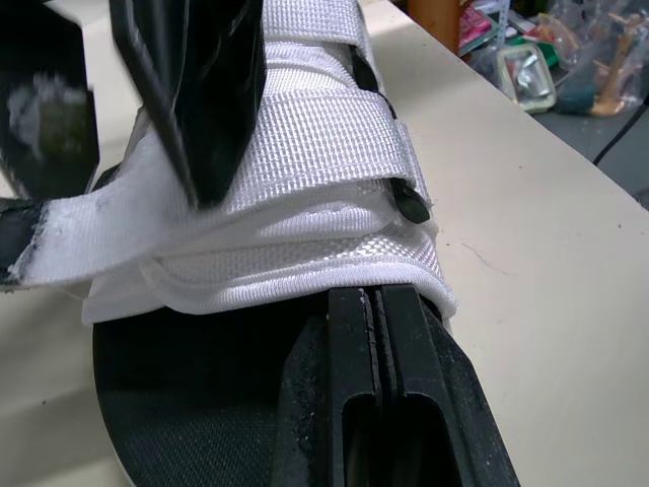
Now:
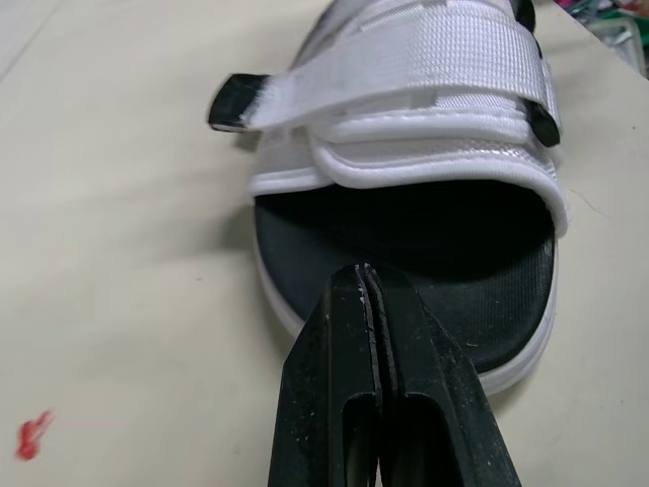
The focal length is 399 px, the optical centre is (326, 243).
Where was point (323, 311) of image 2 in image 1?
on the gripper
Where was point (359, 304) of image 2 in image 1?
on the gripper
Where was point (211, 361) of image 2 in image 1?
out of view
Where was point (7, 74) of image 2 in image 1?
out of view
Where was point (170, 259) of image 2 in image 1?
out of view
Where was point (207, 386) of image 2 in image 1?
out of view
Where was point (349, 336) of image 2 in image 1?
on the gripper
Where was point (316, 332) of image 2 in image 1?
on the gripper
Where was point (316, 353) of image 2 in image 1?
on the gripper
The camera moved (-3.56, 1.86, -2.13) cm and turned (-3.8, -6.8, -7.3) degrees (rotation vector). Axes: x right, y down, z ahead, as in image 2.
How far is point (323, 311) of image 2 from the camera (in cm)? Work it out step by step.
Match in image 1: it moves with the camera, so can't triangulate
Depth ≈ 7.3 cm
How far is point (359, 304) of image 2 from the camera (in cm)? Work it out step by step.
Match in image 1: it moves with the camera, so can't triangulate
Depth ≈ 7.3 cm
